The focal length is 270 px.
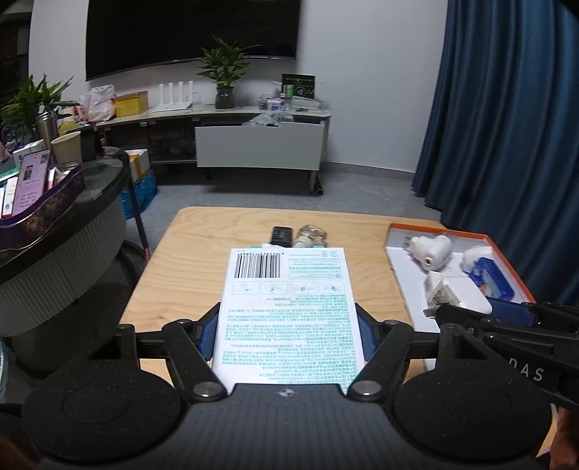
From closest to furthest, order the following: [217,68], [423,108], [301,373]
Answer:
1. [301,373]
2. [217,68]
3. [423,108]

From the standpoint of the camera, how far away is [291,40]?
122.3 centimetres

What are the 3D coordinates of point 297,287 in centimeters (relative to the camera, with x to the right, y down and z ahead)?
(0.0, 1.6, 12.0)

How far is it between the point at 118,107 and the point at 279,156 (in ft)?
3.595

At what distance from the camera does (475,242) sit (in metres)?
0.427

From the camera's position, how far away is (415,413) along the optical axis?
47 millimetres

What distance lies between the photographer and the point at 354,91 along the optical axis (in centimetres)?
149.7

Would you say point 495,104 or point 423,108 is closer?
point 495,104

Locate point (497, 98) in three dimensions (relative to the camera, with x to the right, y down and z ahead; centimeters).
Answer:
(91.6, -70.3, 81.9)

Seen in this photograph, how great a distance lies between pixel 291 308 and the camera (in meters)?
0.113

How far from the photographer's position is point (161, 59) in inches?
46.59

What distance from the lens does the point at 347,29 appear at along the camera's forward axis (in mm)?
1238

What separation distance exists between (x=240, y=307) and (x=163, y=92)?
183.2cm

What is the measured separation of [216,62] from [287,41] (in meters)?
0.439

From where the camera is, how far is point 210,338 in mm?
103

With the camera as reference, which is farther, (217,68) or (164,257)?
(217,68)

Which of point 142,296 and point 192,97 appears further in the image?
point 192,97

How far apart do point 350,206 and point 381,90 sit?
2.812ft

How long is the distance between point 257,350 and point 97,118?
5.916ft

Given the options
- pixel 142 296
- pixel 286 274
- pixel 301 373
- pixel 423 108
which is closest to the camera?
pixel 301 373

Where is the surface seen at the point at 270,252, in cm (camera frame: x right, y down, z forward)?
(-1.3, 0.1, 13.4)

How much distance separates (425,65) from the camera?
134.3 cm

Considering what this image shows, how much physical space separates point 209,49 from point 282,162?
865 millimetres
